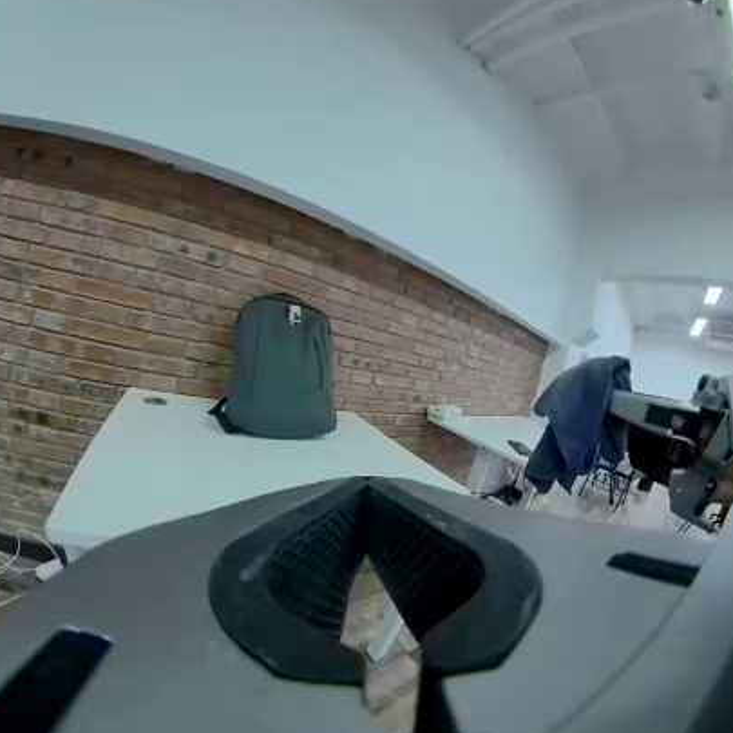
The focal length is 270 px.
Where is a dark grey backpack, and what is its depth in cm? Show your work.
Location: (283, 368)
Opposite edges: (230, 366), (332, 366)
Size in pixels = 332 − 230 = 102 px
Real size ≈ 27.2 cm
Distance from the camera = focal length × real size ÷ size in pixels = 270 × 27.2 ÷ 102 = 72.0 cm
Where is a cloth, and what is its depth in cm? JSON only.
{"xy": [578, 413], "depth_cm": 23.9}
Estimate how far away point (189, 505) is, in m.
0.336
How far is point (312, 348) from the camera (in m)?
0.769
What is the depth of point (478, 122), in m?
1.074
